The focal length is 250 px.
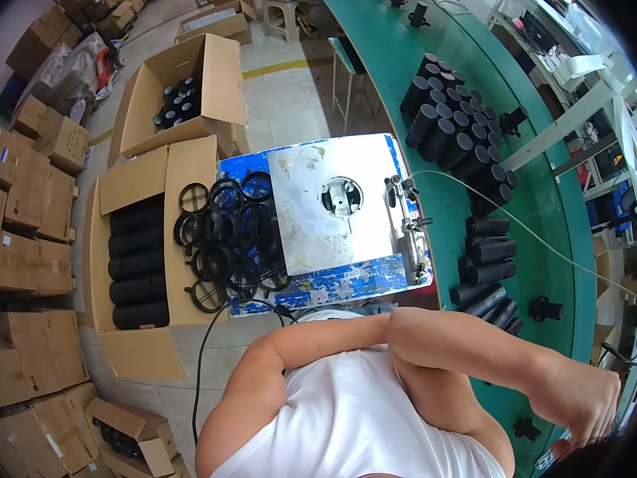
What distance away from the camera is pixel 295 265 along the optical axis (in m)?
0.53

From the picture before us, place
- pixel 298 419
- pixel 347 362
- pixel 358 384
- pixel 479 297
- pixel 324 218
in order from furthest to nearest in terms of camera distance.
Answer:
pixel 479 297
pixel 324 218
pixel 347 362
pixel 358 384
pixel 298 419

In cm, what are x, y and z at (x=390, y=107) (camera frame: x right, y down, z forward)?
(25.8, -45.6, 74.5)

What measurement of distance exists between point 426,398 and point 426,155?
68.7cm

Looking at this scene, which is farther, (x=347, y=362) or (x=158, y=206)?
(x=158, y=206)

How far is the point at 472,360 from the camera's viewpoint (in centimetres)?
17.3

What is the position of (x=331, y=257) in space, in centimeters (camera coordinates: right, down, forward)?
(2.7, 3.9, 52.6)

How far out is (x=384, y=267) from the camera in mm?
683

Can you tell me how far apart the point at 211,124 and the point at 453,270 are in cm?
98.4

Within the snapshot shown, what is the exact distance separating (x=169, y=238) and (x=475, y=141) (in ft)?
3.11

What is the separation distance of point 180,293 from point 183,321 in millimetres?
83

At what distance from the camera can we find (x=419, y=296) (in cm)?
125.2

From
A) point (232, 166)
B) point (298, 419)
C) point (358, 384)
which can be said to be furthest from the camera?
point (232, 166)

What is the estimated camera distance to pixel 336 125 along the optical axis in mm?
1505

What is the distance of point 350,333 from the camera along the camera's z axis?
14.88 inches

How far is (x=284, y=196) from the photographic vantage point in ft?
1.81

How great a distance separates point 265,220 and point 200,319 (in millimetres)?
344

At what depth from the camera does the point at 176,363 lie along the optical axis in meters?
0.71

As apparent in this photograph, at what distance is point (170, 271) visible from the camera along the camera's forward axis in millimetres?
629

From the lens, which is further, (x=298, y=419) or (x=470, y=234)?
(x=470, y=234)

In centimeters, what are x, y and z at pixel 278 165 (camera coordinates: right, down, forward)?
(-9.3, -17.6, 56.3)

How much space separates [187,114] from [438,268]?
1245 mm

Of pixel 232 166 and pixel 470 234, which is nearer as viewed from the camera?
pixel 470 234
